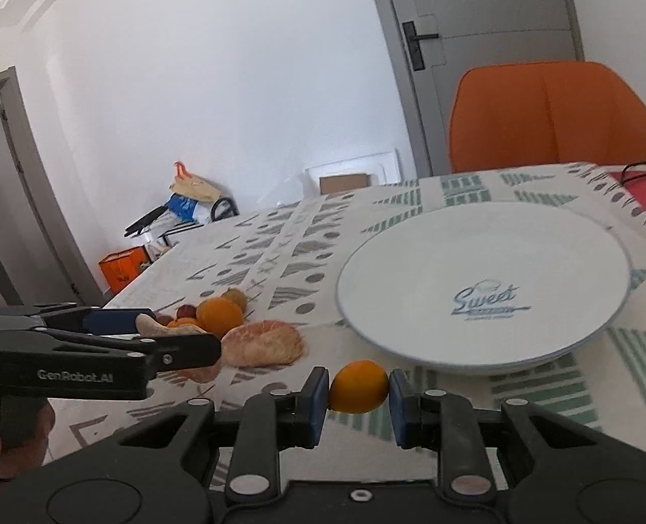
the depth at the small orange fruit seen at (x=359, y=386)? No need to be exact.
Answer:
Roughly 0.13 meters from the viewpoint.
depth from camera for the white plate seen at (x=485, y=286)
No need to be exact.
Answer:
Close to 0.26 meters.
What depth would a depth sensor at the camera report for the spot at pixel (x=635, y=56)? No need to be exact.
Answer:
Around 0.78 meters.
